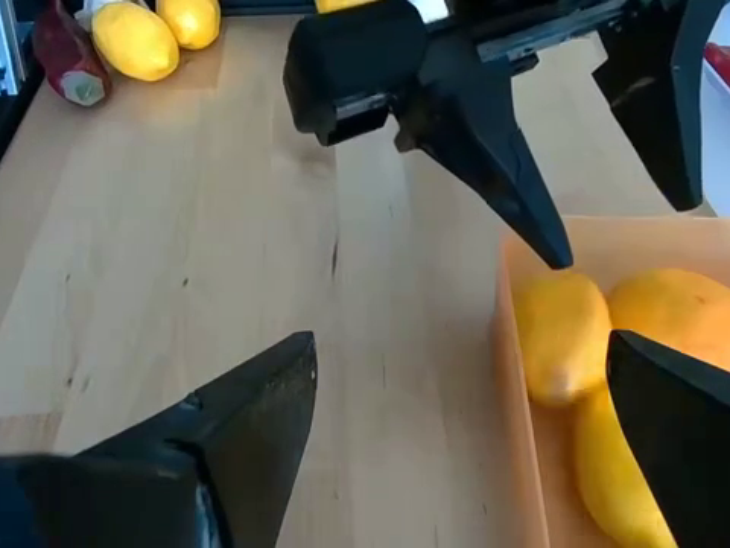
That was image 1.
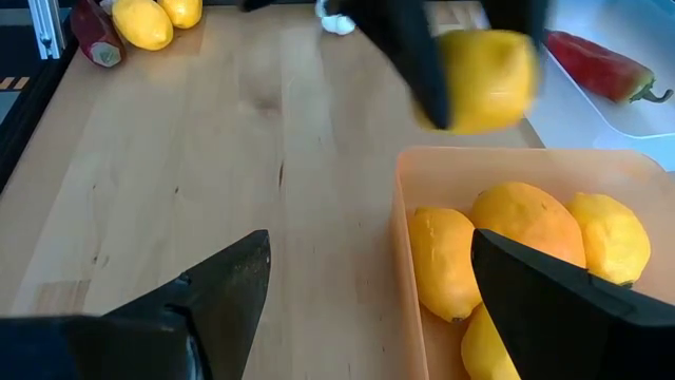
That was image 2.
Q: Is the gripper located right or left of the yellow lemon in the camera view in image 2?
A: Left.
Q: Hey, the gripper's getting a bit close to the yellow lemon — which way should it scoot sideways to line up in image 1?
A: Left.
